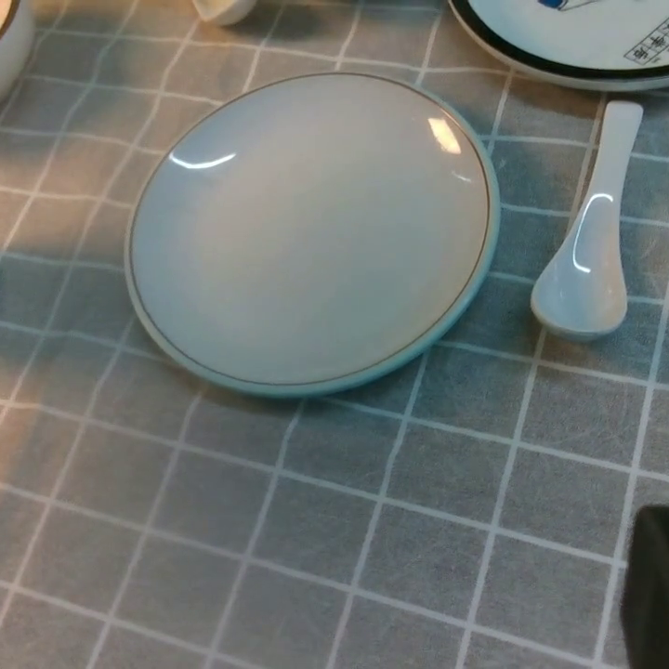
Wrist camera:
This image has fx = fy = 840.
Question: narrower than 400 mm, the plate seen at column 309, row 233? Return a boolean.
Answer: true

